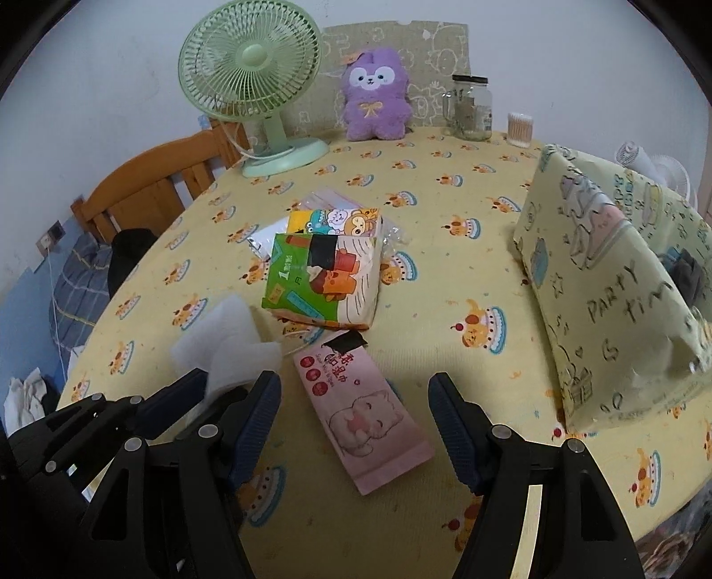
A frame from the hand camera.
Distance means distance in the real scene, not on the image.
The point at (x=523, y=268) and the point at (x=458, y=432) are 0.17 meters apart.
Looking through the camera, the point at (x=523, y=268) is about 0.19 meters away.
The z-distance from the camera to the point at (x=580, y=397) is 0.10 meters.
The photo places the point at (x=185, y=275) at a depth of 0.25 meters.
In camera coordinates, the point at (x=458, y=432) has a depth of 0.07 meters.
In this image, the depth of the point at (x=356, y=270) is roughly 0.16 meters.
